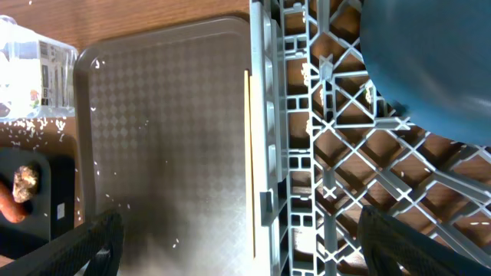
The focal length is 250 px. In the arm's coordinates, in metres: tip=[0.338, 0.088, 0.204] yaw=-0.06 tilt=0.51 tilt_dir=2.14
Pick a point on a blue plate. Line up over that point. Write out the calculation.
Blue plate: at (430, 69)
Where the gripper would land: (297, 164)
Gap right in the image ≈ 0.097 m
Gap up in the image ≈ 0.080 m
Image right, in the arm's axes = (cos(yaw), sin(yaw)) = (cos(-0.06), sin(-0.06)) = (0.998, -0.060)
Image up, in the arm's axes = (-sin(yaw), cos(yaw)) = (0.060, 0.998)
Move = gap right × image right + gap up × image up = 0.097 × (0.998, -0.060) + 0.080 × (0.060, 0.998) = (0.102, 0.074) m
Target = tip + move = (0.338, 0.088) + (0.102, 0.074) = (0.440, 0.162) m
Length of the move = √(0.102² + 0.074²) = 0.126 m
Lined up already (within 0.02 m)? 0.126 ≥ 0.02, so no
